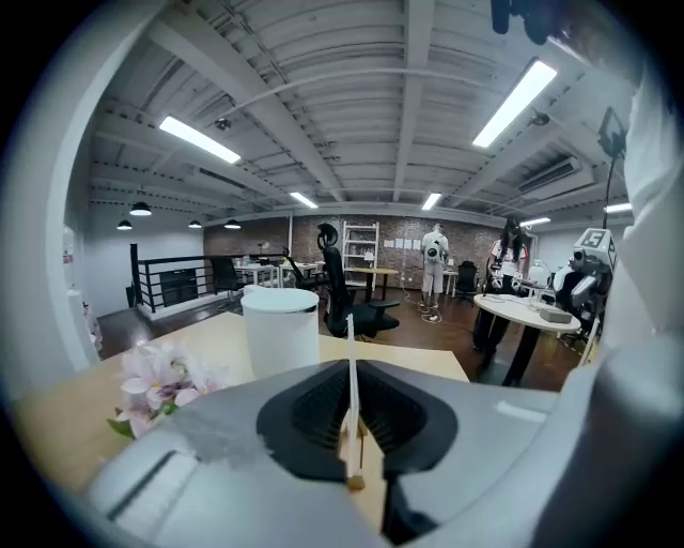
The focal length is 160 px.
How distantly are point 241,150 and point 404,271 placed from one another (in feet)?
15.896

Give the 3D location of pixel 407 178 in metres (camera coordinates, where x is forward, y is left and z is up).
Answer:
(3.107, -1.376, 2.156)

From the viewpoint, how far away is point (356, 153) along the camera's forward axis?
8.058 ft

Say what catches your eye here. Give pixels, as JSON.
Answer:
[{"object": "card", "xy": [350, 359]}]

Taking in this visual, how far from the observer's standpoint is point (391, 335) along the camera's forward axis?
2.031 meters

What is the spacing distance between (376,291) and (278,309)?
4.163 metres

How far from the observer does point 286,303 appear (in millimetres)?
225

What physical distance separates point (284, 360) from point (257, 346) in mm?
47

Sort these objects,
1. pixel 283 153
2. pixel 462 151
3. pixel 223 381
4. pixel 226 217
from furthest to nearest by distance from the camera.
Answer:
pixel 226 217 → pixel 283 153 → pixel 462 151 → pixel 223 381

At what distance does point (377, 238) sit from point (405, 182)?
1.565 meters

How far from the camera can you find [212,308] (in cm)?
247.1

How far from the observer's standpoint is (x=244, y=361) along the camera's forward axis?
0.369m

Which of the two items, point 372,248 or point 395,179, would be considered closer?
point 395,179

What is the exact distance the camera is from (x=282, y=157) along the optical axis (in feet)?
8.371

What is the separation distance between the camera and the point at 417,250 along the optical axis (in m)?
4.462

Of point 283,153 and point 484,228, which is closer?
point 283,153

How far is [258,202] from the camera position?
14.384 ft

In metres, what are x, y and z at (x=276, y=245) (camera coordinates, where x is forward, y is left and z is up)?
(4.841, 2.176, 0.969)
